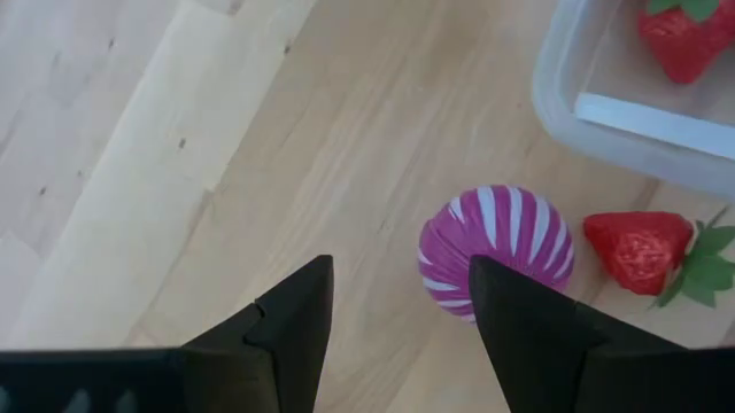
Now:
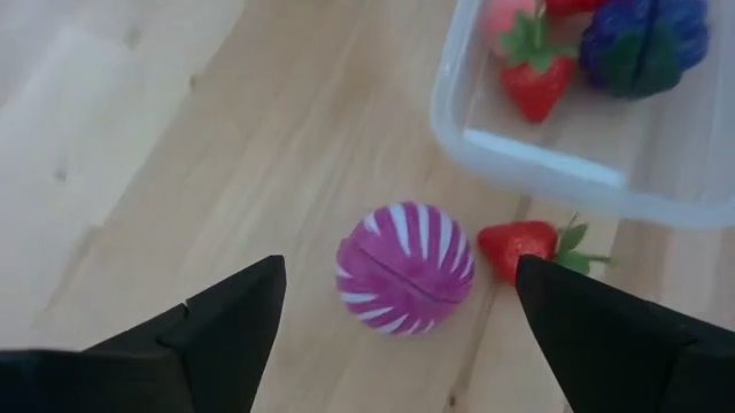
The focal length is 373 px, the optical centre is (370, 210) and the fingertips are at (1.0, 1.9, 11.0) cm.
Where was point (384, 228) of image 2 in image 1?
[469, 215]
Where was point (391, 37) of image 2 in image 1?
out of view
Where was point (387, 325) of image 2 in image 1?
[469, 315]
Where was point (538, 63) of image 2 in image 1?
[693, 7]
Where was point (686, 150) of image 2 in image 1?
out of view
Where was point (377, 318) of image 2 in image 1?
[456, 309]
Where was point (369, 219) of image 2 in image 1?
[455, 203]
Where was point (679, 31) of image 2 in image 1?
out of view
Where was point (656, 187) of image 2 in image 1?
out of view
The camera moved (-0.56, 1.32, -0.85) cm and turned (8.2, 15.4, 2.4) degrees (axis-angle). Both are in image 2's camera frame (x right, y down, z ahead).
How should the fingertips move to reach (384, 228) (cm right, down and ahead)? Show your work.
In image 1: (469, 215)
Lens distortion: small
With the camera's turn undone = (469, 215) rotated by (-8.2, -15.4, -2.4) degrees = (368, 266)
Parallax in y = 266 − 228 = 38 px
Pixels from centre = 266 − 210 = 56 px
Depth = (focal length × move down − pixels from centre × move ahead) ÷ parallax = (373 × 1.32 − 56 × (-0.85)) ÷ 38 = (492.36 − (-47.6)) ÷ 38 = 539.96 ÷ 38 = 14.2 cm
Right of the camera = (x − centre x) × depth ÷ focal length = (384 − 370) × 14.2 ÷ 373 = 0.5 cm
Down from the camera = (y − centre y) × depth ÷ focal length = (228 − 210) × 14.2 ÷ 373 = 0.7 cm
From the fingertips = (right, down, depth) − fingertips = (0.5, 0.7, 14.2) − (1.0, 1.9, 11.0) = (-0.5, -1.2, 3.2) cm
Between the fingers? no
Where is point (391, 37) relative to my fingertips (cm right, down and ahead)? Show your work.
In image 1: out of view, so can't triangulate
Depth by eye ≈ 21.3 cm
Right of the camera = (x − centre x) × depth ÷ focal length = (391 − 370) × 21.3 ÷ 373 = 1.2 cm
Down from the camera = (y − centre y) × depth ÷ focal length = (37 − 210) × 21.3 ÷ 373 = -9.9 cm
From the fingertips = (right, down, depth) − fingertips = (1.2, -9.9, 21.3) − (1.0, 1.9, 11.0) = (0.2, -11.8, 10.3) cm
Between the fingers? no
